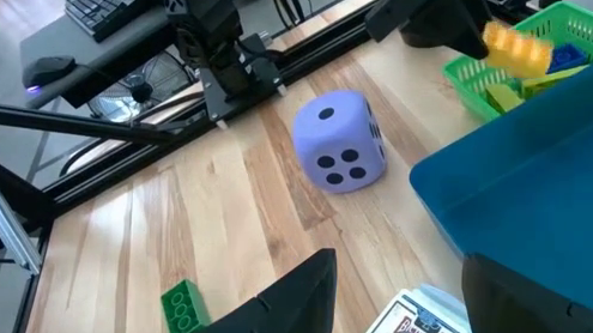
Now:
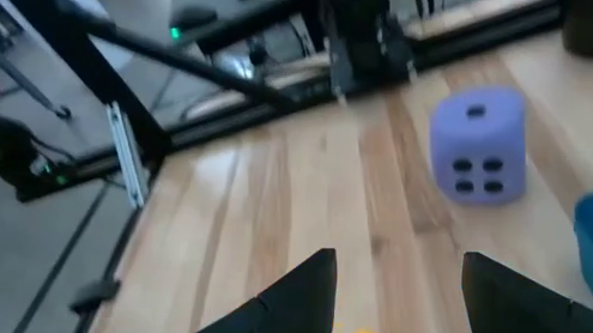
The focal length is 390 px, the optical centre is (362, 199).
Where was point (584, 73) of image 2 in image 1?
[421, 59]
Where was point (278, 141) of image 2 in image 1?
[168, 176]
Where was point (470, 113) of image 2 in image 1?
[321, 116]
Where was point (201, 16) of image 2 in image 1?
[58, 67]
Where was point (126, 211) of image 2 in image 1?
[22, 284]
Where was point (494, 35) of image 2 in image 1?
[345, 38]
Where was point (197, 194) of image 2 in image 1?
[95, 247]
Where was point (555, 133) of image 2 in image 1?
[405, 115]
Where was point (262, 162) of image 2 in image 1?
[157, 199]
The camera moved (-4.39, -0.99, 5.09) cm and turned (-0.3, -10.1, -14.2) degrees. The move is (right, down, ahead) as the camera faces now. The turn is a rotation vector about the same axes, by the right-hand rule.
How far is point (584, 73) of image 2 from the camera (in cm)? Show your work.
In image 1: (421, 59)
Lens distortion: small
With the camera's turn undone = (421, 59) rotated by (0.3, 10.1, 14.2) degrees = (529, 78)
Parallax in x = 529 - 584 = -55 px
Pixels from centre = 529 - 362 = 167 px
Depth = (focal length * move right - pixels from centre * move ahead) / parallax = (390 * (-4.39) - 167 * 5.09) / (-55) = (-1712.1 - 850.03) / (-55) = -2562.13 / (-55) = 46.6 cm
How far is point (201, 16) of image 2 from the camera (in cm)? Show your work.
In image 1: (58, 67)
Lens distortion: small
With the camera's turn undone = (58, 67) rotated by (0.3, 10.1, 14.2) degrees = (191, 23)
Parallax in x = 191 - 201 = -10 px
Pixels from centre = 191 - 362 = -171 px
Depth = (focal length * move right - pixels from centre * move ahead) / parallax = (390 * (-4.39) - (-171) * 5.09) / (-10) = (-1712.1 - (-870.39)) / (-10) = -841.71 / (-10) = 84.2 cm
